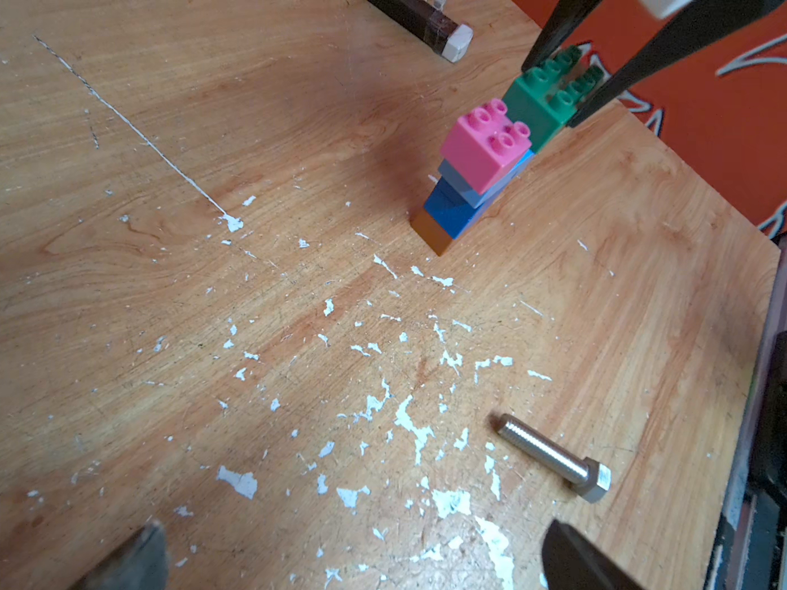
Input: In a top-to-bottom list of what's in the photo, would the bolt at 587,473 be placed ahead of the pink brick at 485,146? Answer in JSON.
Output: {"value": "no"}
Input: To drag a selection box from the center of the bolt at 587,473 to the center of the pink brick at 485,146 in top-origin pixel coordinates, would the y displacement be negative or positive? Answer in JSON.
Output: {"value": "negative"}
